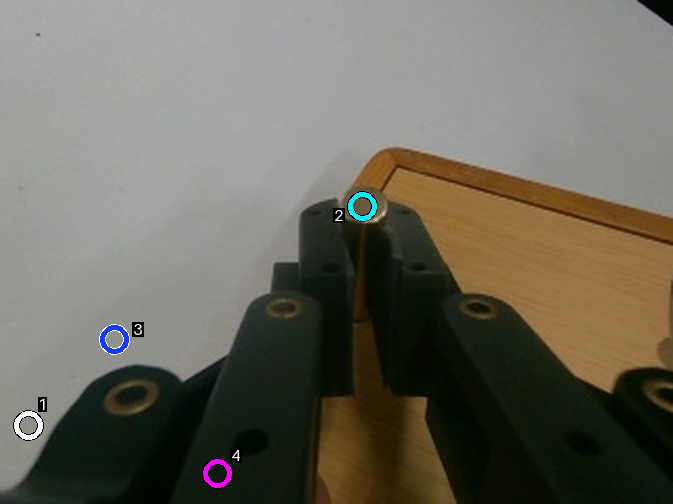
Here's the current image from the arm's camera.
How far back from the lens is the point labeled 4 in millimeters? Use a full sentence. The point labeled 4 appears at a camera distance of 46 mm.
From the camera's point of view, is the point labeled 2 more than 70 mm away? yes
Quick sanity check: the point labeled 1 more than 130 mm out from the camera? no
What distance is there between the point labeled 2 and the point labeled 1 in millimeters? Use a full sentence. A straight line from the point labeled 2 to the point labeled 1 would be 87 mm long.
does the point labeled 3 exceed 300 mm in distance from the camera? no
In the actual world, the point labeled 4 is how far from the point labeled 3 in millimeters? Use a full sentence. As the crow flies, the point labeled 4 to the point labeled 3 is 79 mm.
